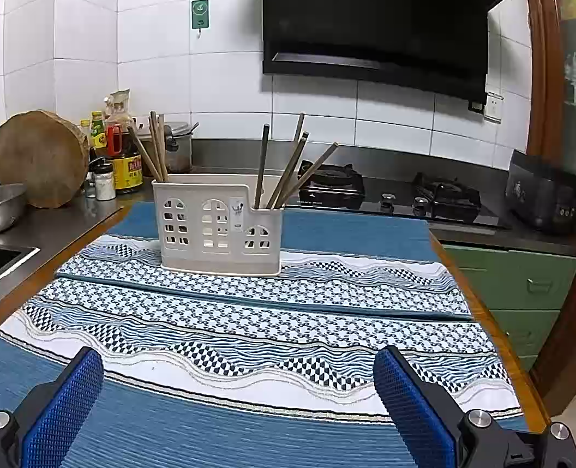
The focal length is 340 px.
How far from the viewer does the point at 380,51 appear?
108.1cm

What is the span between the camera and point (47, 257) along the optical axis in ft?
1.818

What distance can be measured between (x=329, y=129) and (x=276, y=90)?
25.4cm

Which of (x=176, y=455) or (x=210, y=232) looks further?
(x=210, y=232)

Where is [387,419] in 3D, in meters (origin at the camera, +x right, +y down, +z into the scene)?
(0.104, 0.177, 0.283)

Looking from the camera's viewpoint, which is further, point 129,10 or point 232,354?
point 129,10

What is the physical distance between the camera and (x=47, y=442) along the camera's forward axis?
56mm

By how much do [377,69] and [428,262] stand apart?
0.857 meters

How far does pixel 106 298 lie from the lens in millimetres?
427

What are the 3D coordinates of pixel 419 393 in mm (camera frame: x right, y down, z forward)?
(40, 44, 84)

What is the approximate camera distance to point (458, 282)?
537mm

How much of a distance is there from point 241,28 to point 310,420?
1305 mm

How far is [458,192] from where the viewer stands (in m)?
1.053

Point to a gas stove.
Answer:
[395, 196]

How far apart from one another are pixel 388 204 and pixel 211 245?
0.639 meters

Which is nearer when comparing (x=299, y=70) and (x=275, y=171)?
(x=299, y=70)

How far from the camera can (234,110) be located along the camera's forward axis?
4.130ft

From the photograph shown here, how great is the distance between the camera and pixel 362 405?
0.300 m
